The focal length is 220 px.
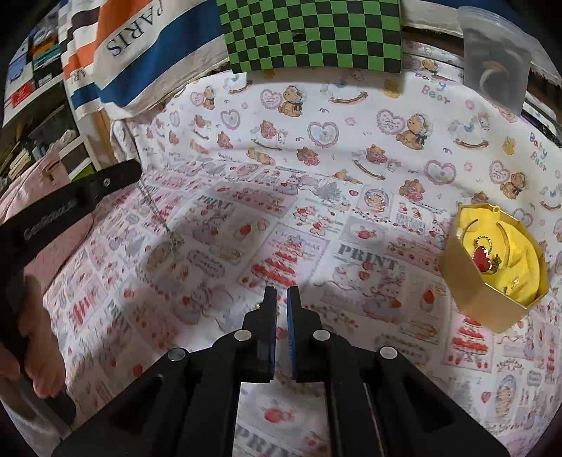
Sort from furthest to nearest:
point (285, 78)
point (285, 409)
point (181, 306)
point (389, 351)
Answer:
point (285, 78), point (181, 306), point (285, 409), point (389, 351)

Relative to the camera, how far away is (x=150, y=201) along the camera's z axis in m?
0.286

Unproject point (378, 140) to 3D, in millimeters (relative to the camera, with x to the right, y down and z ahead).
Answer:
(99, -98, 186)

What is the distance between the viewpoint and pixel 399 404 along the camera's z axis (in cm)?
4.1

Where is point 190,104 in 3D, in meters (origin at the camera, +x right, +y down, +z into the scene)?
(-0.141, -0.207, 0.269)

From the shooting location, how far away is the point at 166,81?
0.237 meters

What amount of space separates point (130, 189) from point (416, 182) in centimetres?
47.4

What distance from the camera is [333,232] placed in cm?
19.7

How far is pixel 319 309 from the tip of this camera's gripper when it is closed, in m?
0.038

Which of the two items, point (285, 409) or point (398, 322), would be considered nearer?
point (285, 409)

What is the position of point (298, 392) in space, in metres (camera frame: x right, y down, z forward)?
(0.011, 0.097, 0.109)

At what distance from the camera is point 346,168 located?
23.9 cm

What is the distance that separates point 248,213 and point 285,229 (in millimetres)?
45

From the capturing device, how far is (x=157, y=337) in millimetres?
140

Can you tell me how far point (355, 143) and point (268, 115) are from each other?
0.108 metres

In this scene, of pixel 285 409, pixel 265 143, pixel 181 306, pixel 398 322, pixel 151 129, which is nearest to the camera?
pixel 285 409

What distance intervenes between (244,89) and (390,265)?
0.252 meters

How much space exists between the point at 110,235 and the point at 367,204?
0.351 metres

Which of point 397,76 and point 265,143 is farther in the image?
point 265,143

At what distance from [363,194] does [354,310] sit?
135 mm

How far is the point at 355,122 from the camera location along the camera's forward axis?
187 mm

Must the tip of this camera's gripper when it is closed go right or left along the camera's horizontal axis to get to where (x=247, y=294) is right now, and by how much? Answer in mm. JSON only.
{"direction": "left", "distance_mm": 28}

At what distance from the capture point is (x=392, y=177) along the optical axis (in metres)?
0.213

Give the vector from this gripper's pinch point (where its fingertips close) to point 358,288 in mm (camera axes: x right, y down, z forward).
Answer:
(59, 3, 27)

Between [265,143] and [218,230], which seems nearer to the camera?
[218,230]

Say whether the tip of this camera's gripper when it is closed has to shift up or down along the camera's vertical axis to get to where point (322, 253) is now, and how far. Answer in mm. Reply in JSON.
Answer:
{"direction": "up", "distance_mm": 23}

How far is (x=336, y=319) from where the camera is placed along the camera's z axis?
0.468 ft
